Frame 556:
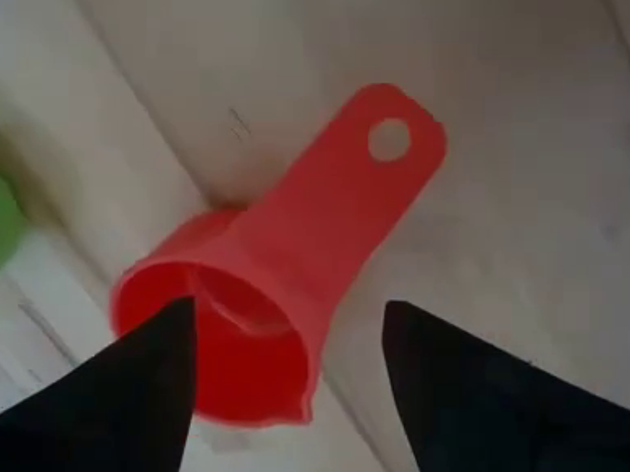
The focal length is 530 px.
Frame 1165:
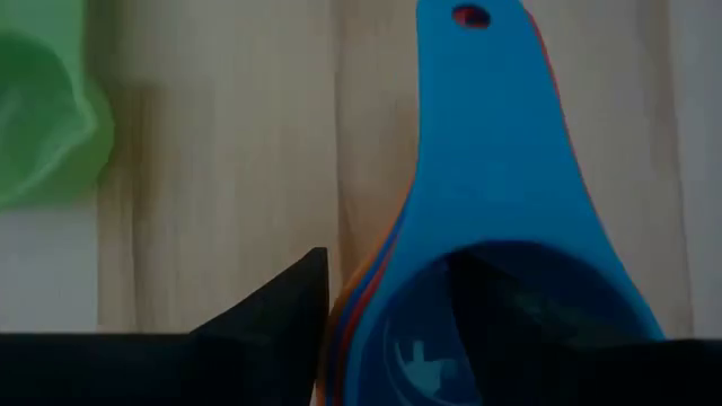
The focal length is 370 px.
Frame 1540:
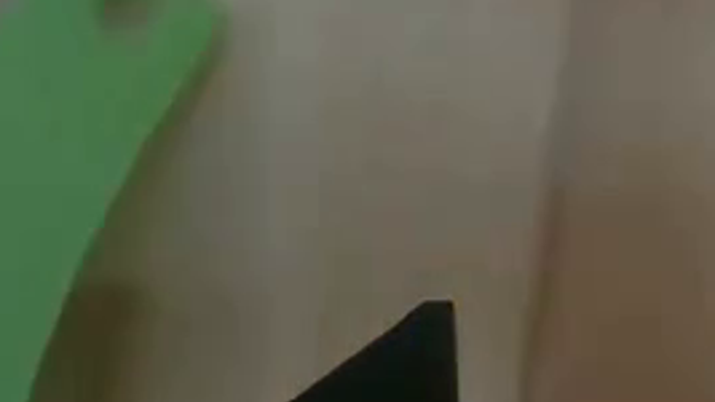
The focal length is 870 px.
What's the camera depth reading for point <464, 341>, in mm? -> about 157 millimeters
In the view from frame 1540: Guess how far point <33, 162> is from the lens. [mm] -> about 141 millimeters
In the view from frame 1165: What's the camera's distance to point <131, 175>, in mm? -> about 132 millimeters
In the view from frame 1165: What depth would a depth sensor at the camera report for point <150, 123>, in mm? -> about 134 millimeters
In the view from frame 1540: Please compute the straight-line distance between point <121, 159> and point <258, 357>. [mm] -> about 41 millimeters
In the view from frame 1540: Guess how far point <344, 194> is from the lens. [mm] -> about 156 millimeters
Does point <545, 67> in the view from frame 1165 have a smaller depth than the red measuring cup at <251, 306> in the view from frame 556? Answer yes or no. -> yes
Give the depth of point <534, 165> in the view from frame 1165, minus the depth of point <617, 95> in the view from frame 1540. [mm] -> -75 millimeters
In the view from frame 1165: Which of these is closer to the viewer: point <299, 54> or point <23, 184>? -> point <23, 184>
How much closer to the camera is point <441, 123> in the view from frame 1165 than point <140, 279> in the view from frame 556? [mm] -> 78 millimeters
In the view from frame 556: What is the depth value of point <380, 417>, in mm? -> about 228 millimeters
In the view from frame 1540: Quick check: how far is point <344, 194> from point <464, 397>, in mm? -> about 43 millimeters
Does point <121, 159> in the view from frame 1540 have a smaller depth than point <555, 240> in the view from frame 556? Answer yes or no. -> yes
